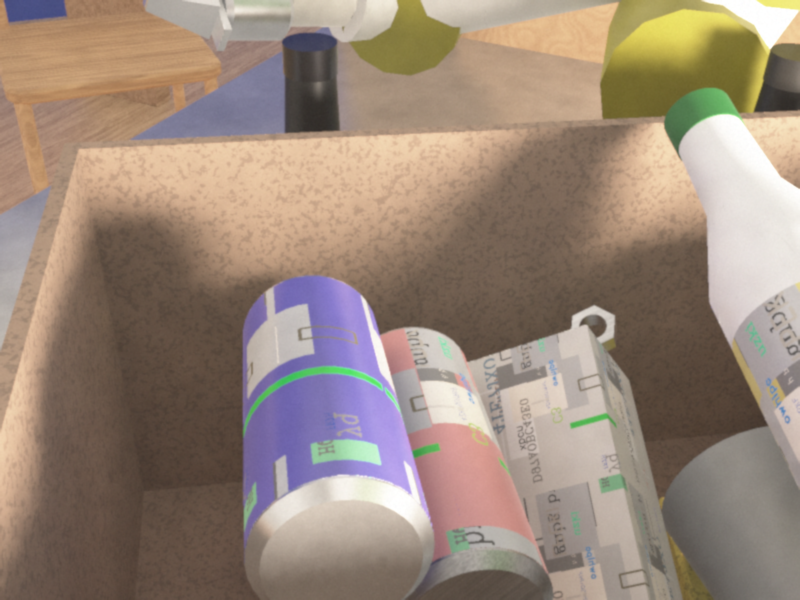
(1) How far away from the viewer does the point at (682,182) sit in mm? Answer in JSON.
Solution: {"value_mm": 468}
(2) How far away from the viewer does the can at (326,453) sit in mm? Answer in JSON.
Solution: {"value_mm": 253}
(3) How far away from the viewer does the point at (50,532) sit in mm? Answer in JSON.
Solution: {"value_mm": 308}
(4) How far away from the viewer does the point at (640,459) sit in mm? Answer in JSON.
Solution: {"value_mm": 407}
